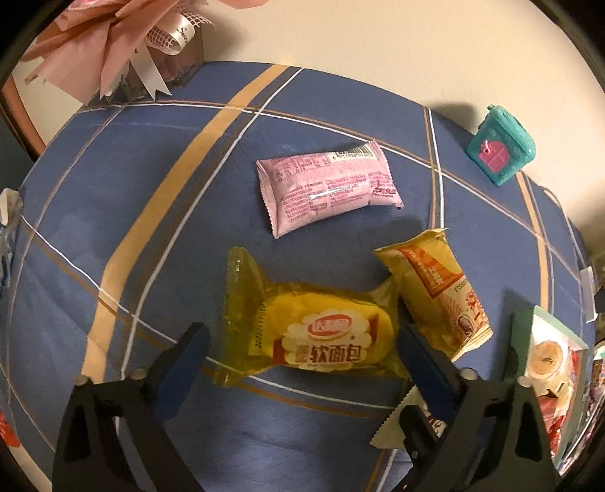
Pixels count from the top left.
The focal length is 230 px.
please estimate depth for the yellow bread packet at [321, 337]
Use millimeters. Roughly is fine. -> 96mm
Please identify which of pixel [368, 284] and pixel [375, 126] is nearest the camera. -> pixel [368, 284]
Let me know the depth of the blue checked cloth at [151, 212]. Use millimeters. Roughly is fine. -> 160mm
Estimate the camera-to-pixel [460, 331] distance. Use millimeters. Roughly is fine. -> 113mm
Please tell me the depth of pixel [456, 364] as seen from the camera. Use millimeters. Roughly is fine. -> 140mm
